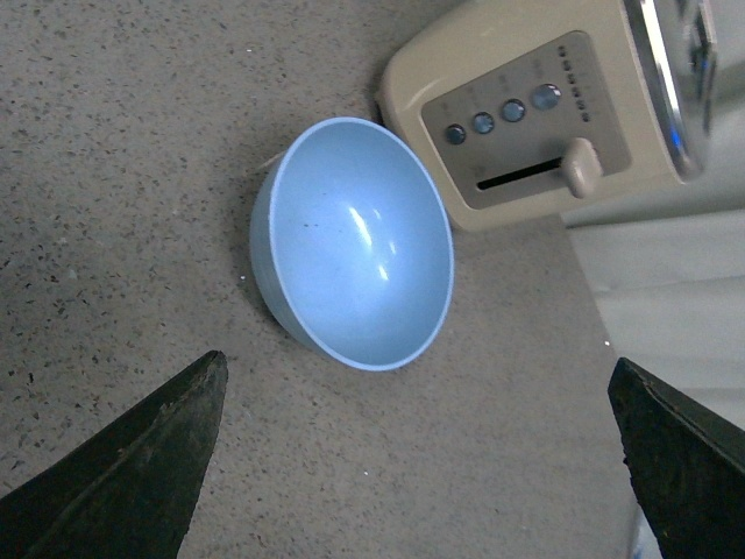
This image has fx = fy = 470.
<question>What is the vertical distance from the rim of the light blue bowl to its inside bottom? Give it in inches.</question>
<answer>2 inches</answer>
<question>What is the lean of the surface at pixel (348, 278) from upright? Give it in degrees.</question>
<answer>74°</answer>
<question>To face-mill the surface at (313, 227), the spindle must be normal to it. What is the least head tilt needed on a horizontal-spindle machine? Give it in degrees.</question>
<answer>79°</answer>
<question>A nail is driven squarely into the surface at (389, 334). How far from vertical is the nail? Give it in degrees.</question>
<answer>66°</answer>
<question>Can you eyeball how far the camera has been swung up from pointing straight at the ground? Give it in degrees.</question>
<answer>46°</answer>
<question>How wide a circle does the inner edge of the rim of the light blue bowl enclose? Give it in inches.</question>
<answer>5 inches</answer>
